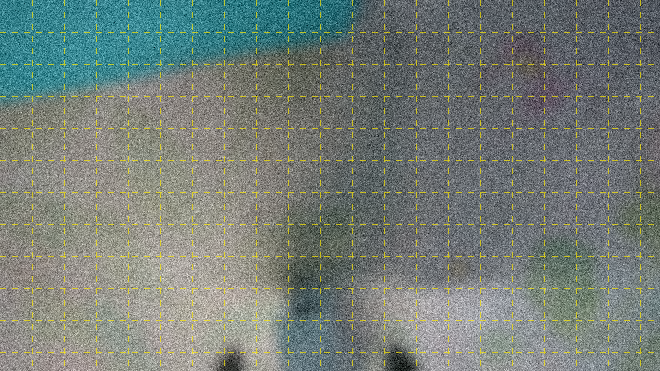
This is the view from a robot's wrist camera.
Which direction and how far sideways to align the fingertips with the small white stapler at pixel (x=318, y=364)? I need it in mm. 3 to the right
